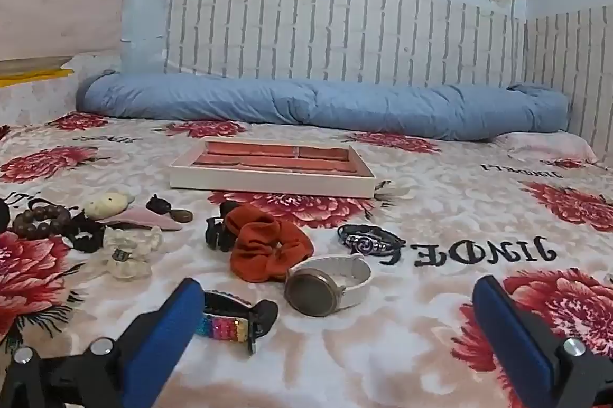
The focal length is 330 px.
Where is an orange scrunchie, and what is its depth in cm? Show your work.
Position in the image: (268, 242)
Opposite edges: (248, 281), (276, 218)
Size in pixels = sqrt((276 - 248)**2 + (281 - 218)**2) = 69 px
Physical size ~ 6.2 cm
Depth = focal length * physical size / size in pixels = 330 * 6.2 / 69 = 29.7 cm
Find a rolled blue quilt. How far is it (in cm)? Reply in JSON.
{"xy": [325, 106], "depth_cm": 108.3}
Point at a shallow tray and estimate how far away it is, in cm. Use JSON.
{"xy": [272, 182], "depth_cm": 49.2}
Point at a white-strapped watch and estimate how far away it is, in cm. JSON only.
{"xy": [328, 283], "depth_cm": 24.4}
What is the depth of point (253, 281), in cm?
27.2
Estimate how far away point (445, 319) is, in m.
0.241
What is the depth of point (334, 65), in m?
1.456
